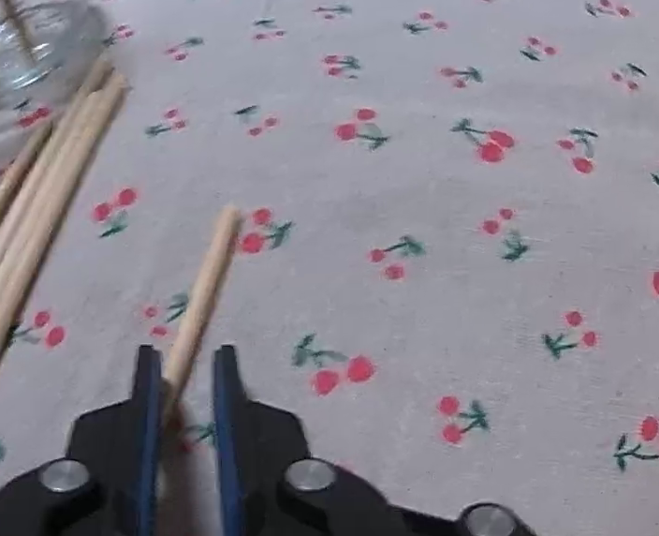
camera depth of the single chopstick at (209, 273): 14.9 cm.
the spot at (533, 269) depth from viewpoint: 14.2 cm.
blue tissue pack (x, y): Not in this picture.
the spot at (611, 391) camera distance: 12.4 cm.
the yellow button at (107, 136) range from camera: Yellow button not visible.
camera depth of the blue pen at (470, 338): Not in frame.
